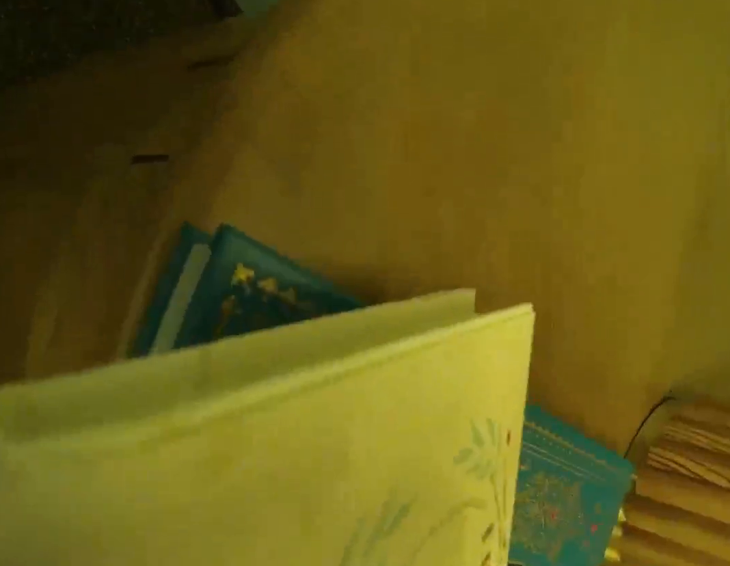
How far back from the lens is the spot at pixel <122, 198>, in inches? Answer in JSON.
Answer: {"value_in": 8.9}
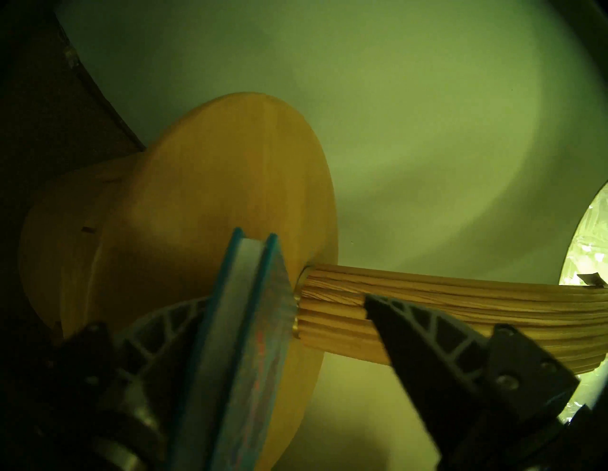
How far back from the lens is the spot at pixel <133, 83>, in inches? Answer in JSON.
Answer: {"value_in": 18.6}
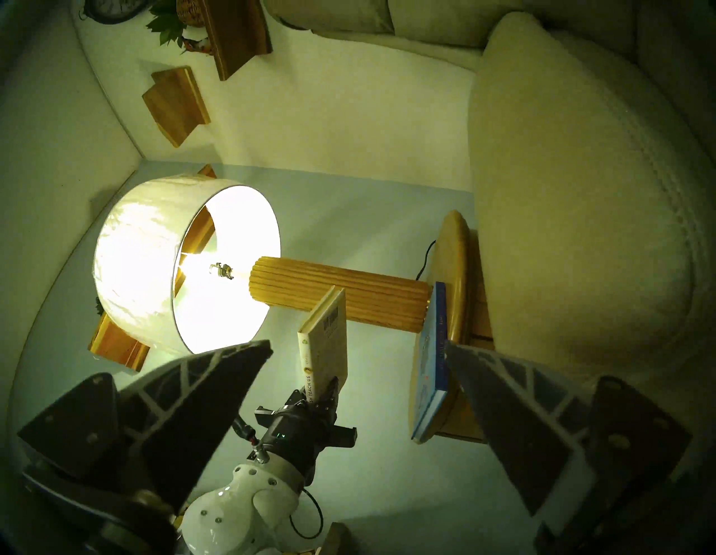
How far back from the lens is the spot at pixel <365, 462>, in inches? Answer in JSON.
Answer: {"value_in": 29.3}
